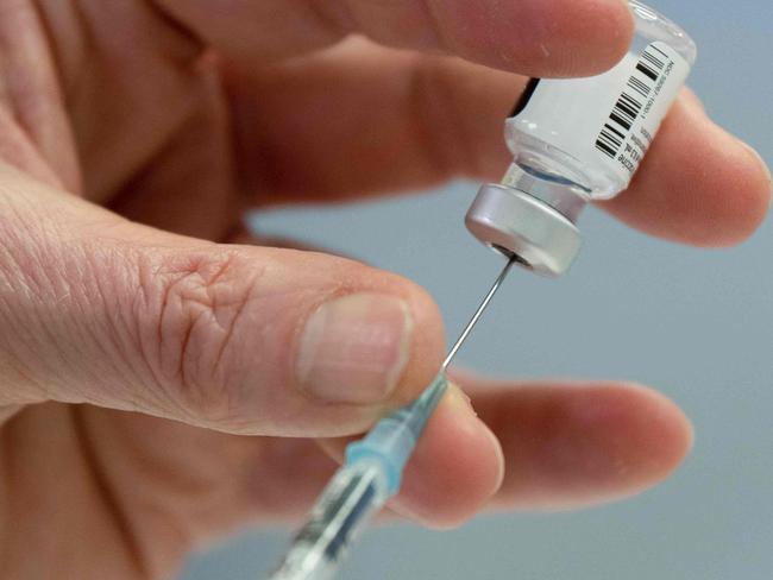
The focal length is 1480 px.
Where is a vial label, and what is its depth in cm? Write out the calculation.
Location: (605, 113)
Opposite edges: (517, 132), (689, 70)
Size in the image = √((689 − 517)² + (132 − 70)²) = 183 px
Physical size ≈ 2.1 cm
Depth = focal length × physical size / size in the image = 1480 × 2.1 / 183 = 17.0 cm
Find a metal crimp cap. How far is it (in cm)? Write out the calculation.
Location: (523, 228)
Opposite edges: (473, 201), (574, 257)
Size in the image = √((574 − 473)² + (257 − 201)²) = 115 px
Physical size ≈ 1.3 cm
Depth = focal length × physical size / size in the image = 1480 × 1.3 / 115 = 16.7 cm
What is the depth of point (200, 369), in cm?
15.7
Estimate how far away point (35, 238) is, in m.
0.164
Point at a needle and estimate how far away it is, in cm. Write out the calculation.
Location: (478, 311)
Opposite edges: (441, 370), (515, 256)
Size in the image = √((515 − 441)² + (370 − 256)²) = 136 px
Physical size ≈ 1.6 cm
Depth = focal length × physical size / size in the image = 1480 × 1.6 / 136 = 17.4 cm
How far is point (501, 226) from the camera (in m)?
0.170
